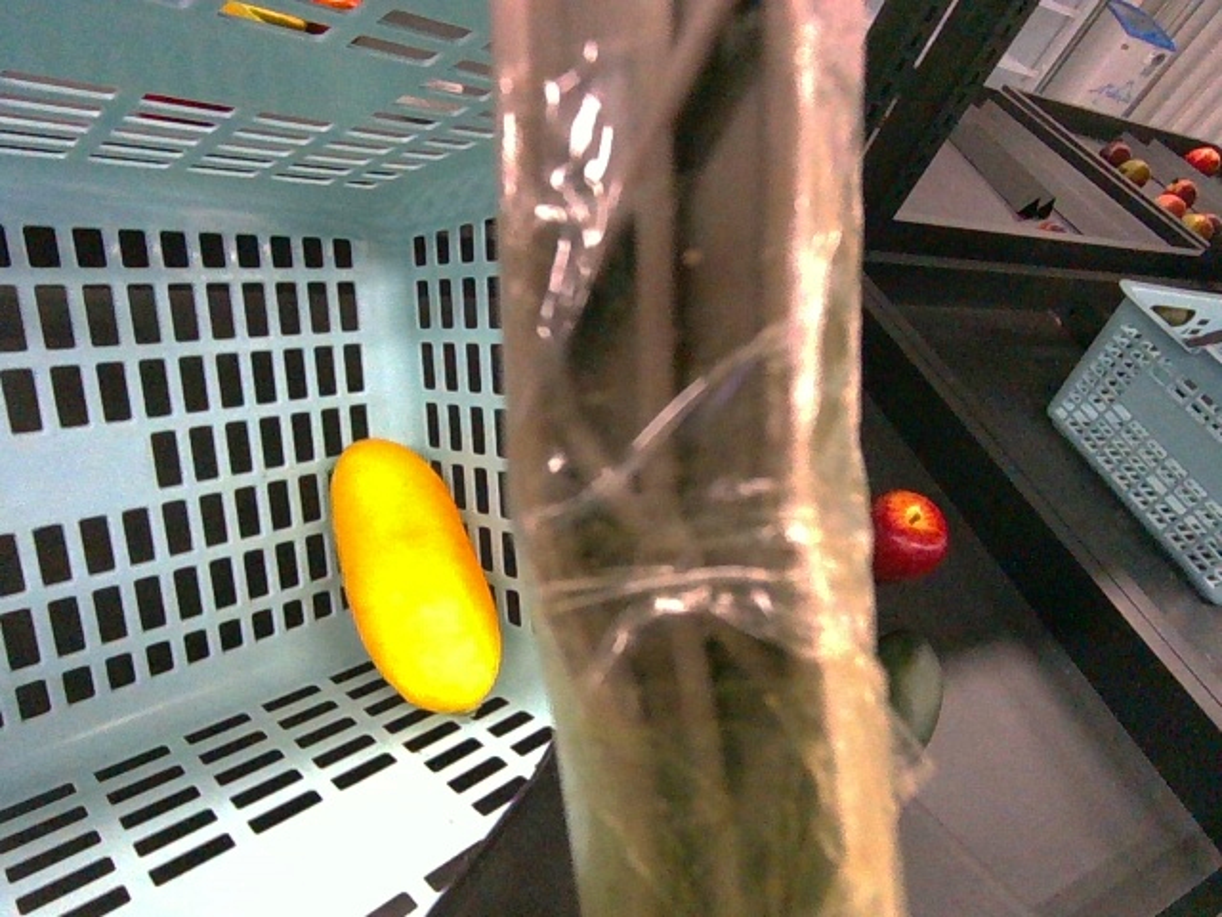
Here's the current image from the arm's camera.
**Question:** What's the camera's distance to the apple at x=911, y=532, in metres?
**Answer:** around 0.673 m

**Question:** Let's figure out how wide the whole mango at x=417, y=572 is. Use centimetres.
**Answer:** around 5.5 cm

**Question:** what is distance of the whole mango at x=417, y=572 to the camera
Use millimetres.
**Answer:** around 310 mm

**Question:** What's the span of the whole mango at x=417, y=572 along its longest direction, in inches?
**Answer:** around 4.9 in

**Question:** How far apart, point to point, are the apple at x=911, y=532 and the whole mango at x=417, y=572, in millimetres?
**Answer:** around 501 mm

